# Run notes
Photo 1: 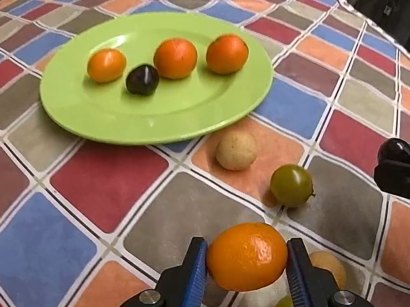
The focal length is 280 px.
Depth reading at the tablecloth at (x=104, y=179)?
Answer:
The depth is 17.1 cm.
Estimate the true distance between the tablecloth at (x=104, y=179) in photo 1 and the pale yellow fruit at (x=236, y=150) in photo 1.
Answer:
About 9.1 cm.
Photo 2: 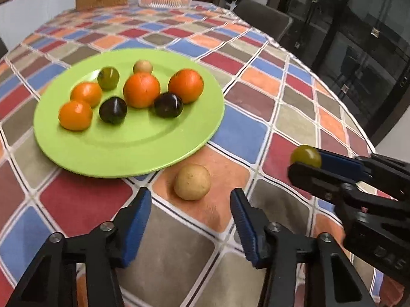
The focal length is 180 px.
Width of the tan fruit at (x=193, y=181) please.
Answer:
Roughly 2.8 cm.
